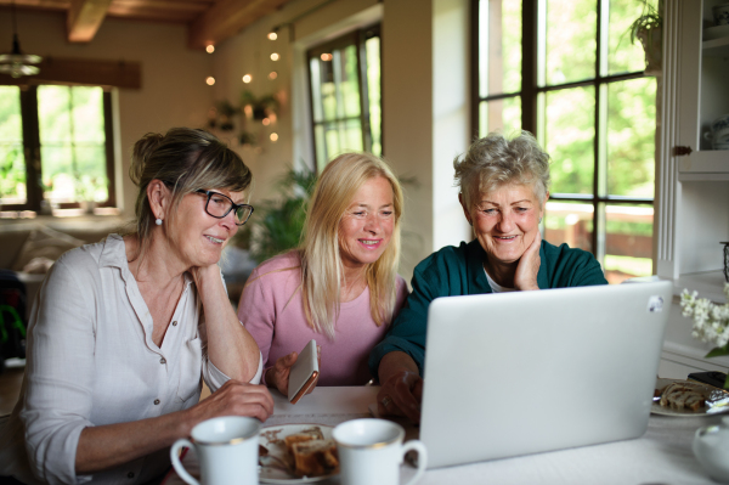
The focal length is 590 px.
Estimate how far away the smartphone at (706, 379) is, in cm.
124.2
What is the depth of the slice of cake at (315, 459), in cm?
87.5
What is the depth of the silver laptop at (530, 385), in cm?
86.4
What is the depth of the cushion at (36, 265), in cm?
466.2
